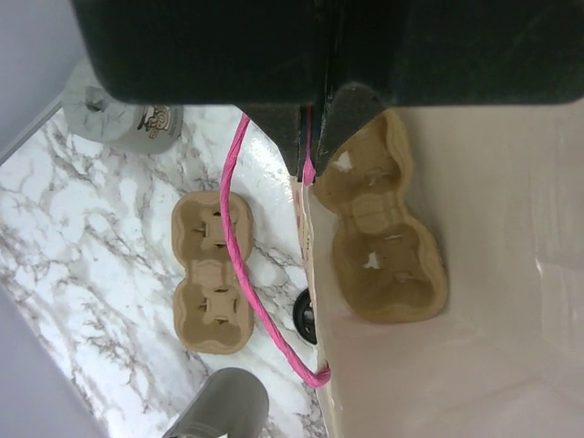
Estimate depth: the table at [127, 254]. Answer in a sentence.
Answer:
The distance from the camera to the table at [127, 254] is 55 centimeters.
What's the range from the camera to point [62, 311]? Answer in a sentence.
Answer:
The z-distance from the camera to point [62, 311] is 58 centimeters.
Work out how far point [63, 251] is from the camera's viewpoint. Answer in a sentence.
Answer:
The camera is separated from point [63, 251] by 57 centimeters.
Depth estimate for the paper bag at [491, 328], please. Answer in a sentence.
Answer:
The camera sees the paper bag at [491, 328] at a depth of 20 centimeters.
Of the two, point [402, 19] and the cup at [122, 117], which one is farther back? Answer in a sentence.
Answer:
For point [402, 19] versus the cup at [122, 117], the deeper object is the cup at [122, 117].
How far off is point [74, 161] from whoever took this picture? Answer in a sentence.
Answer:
Seen from the camera, point [74, 161] lies at a depth of 56 centimeters.
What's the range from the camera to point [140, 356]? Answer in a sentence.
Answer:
The photo places point [140, 356] at a depth of 56 centimeters.
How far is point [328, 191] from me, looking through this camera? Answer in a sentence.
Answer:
Point [328, 191] has a depth from the camera of 24 centimeters.
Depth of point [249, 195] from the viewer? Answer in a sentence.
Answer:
In camera coordinates, point [249, 195] has a depth of 52 centimeters.
